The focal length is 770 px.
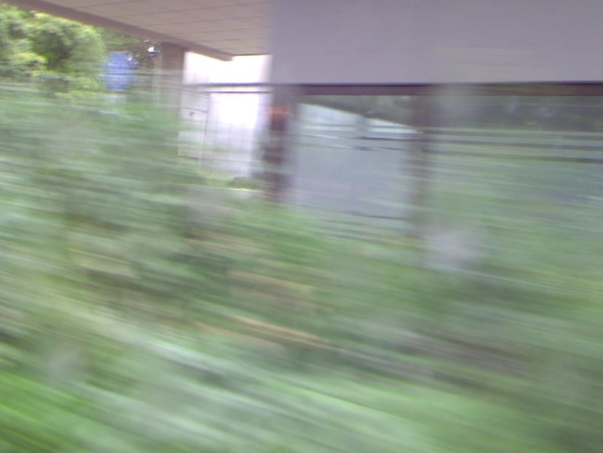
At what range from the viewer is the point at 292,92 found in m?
10.4

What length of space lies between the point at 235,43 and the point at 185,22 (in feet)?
10.2

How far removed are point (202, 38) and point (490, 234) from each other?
76.7 feet

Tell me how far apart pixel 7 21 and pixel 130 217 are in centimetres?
2804

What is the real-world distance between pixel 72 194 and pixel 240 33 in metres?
20.2

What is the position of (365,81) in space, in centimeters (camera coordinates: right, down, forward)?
(79, -176, 962)

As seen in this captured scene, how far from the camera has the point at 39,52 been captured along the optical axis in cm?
2971

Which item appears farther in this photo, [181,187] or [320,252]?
[181,187]

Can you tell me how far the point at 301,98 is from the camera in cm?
1052

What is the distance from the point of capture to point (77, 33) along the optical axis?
2925cm

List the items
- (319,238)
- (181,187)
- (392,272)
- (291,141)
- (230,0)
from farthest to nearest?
(230,0) → (291,141) → (181,187) → (319,238) → (392,272)

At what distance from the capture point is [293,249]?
3423mm

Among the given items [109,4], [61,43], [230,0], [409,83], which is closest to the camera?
[409,83]

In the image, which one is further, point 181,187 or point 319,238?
point 181,187

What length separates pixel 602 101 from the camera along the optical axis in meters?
9.17

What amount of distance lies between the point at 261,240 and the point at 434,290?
1.05 metres

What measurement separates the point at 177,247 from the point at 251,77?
5121 cm

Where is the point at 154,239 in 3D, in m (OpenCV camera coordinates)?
(-0.74, 0.06, 3.81)

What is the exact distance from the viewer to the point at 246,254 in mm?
3531

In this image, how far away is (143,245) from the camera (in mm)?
3718

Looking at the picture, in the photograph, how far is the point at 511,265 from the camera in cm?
264

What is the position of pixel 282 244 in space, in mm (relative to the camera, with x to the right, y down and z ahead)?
(-82, 66, 3007)

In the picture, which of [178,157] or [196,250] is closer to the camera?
[178,157]
